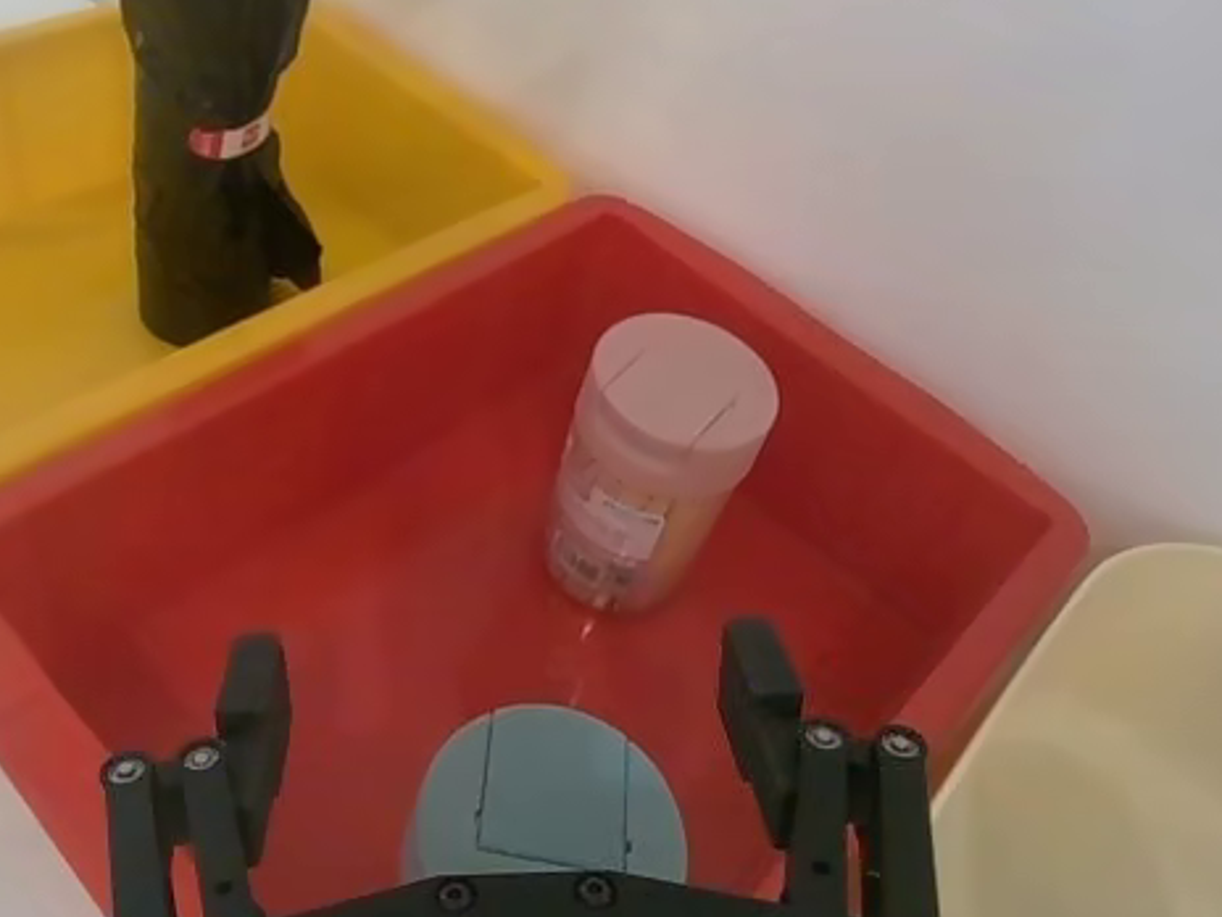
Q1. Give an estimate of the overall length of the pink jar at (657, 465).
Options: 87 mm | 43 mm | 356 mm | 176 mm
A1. 87 mm

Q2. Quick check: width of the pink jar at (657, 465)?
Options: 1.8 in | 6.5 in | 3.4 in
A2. 1.8 in

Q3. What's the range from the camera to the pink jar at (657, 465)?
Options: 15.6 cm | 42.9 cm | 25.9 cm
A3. 25.9 cm

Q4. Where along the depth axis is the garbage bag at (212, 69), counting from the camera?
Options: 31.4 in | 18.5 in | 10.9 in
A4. 10.9 in

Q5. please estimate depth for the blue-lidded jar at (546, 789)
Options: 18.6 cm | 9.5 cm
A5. 18.6 cm

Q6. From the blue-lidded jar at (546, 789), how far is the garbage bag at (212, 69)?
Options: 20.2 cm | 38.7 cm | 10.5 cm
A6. 20.2 cm

